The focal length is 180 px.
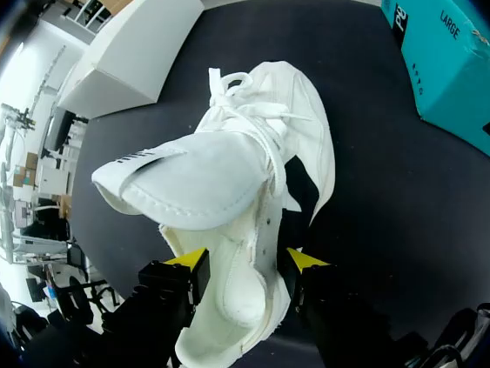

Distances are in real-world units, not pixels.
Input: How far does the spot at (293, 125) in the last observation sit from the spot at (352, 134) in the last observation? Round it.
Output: 0.09 m
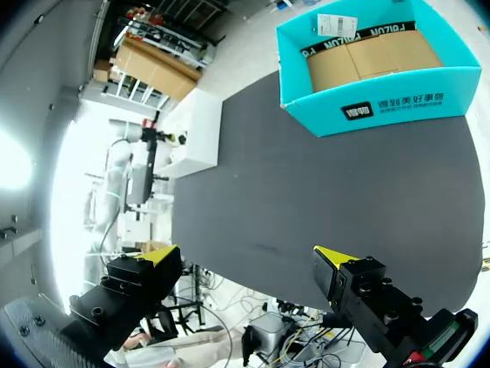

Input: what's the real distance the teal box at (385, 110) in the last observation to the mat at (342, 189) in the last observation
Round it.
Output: 0.19 m
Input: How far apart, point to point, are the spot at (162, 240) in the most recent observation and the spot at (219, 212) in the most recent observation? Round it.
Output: 2.95 m
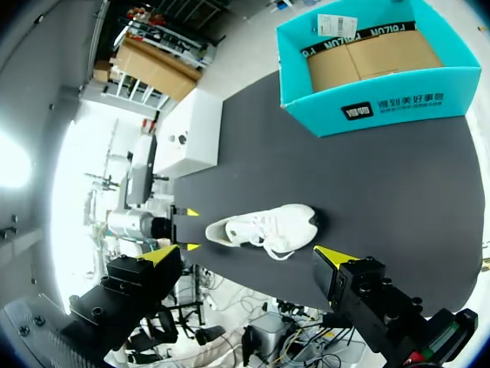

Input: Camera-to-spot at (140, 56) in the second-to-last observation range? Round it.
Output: 2.25 m
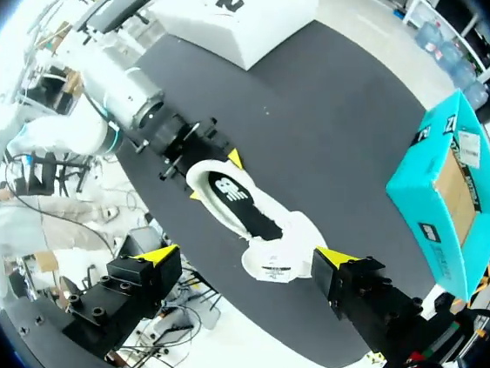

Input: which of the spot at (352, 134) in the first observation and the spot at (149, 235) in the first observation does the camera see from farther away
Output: the spot at (149, 235) in the first observation
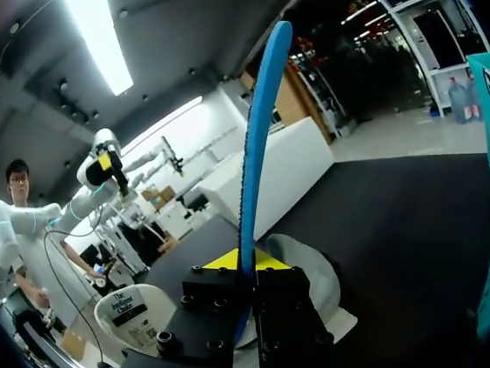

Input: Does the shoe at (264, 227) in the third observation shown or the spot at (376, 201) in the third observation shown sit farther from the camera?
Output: the shoe at (264, 227) in the third observation shown
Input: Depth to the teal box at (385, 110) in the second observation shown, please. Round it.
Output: 0.24 m
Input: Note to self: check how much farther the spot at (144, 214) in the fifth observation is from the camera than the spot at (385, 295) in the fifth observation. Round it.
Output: 3.76 m
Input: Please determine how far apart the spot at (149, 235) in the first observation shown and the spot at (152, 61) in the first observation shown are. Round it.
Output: 0.30 m
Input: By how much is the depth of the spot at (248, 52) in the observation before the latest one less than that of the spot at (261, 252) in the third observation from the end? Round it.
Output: 0.16 m
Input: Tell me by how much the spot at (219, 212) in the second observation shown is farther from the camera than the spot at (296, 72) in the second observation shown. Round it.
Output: 0.27 m
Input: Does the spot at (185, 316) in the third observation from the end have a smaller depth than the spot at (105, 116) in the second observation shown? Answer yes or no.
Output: yes
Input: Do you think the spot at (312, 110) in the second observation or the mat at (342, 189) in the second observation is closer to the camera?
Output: the spot at (312, 110) in the second observation
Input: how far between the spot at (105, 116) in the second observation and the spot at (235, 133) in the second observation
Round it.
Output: 5.11 m
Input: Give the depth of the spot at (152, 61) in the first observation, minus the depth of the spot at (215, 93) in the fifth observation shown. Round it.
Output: -4.39 m
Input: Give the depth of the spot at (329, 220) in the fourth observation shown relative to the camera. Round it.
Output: 0.33 m
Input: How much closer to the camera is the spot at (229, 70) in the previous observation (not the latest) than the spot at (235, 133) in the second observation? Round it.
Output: 0.26 m
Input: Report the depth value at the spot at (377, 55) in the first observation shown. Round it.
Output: 0.16 m
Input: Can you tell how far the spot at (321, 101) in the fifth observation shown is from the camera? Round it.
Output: 2.87 m
